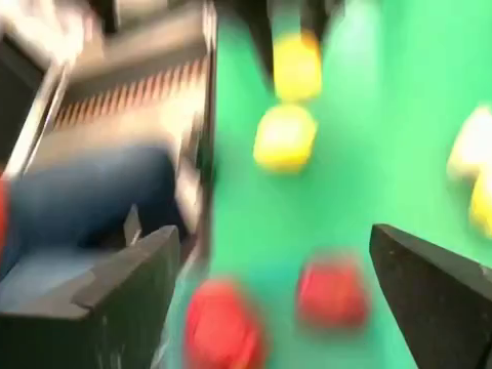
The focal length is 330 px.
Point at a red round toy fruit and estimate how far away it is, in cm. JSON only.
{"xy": [224, 344], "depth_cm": 26.3}
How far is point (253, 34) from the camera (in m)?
0.306
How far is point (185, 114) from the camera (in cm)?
178.5
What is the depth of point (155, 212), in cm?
74.8
